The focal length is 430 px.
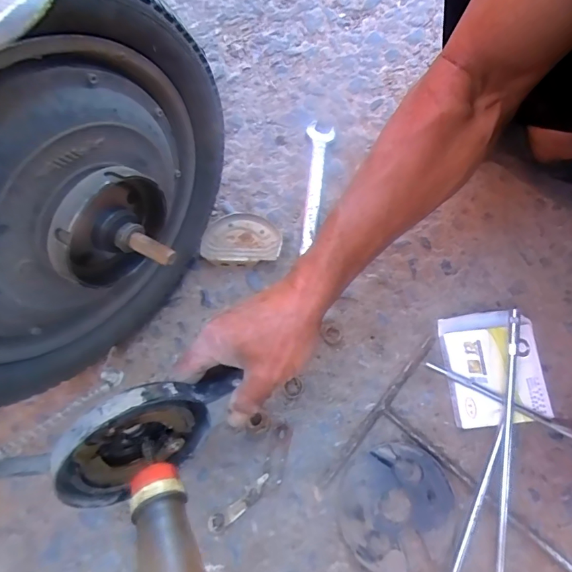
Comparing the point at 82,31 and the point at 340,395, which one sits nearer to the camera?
the point at 82,31

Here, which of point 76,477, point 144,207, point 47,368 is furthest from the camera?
point 47,368

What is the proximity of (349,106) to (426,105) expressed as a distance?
291mm

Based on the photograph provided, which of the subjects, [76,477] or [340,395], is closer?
[76,477]

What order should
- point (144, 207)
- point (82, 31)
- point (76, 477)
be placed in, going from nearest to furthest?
point (82, 31) < point (76, 477) < point (144, 207)

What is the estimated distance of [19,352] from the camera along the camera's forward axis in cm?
38.0

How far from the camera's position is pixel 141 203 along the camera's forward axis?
0.36 m

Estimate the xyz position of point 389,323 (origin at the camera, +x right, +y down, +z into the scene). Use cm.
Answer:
(12.2, 4.2, 49.8)

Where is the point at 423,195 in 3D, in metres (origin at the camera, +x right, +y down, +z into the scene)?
(0.113, -0.074, 0.339)

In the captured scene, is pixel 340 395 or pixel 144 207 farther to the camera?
pixel 340 395

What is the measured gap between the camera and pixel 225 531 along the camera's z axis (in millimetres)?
450

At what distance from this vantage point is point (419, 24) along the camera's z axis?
0.62 meters

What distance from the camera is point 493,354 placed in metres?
0.45

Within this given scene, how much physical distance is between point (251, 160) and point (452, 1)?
30.8 centimetres

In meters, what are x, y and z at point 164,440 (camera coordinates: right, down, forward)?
(-0.093, 0.119, 0.368)

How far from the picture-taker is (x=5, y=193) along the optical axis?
282 mm

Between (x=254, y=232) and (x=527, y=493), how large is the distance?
1.329 ft

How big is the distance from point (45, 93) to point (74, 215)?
3.08 inches

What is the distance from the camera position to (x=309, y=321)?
12.95 inches

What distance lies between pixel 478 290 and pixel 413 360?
11.8cm

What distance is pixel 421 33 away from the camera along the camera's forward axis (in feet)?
2.01

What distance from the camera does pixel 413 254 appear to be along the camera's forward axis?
0.51m

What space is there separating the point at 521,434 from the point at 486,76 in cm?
35.7
